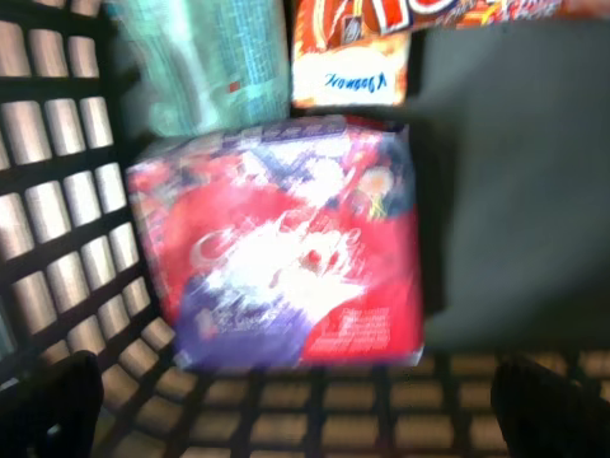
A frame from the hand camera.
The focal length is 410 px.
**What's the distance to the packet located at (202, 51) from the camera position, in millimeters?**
Roughly 177 mm.

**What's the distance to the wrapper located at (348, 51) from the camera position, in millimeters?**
Roughly 187 mm.

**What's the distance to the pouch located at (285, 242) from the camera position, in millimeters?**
Roughly 193 mm.

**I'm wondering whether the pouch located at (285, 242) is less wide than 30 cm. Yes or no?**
yes

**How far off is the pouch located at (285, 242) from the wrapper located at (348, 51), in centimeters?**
9 cm

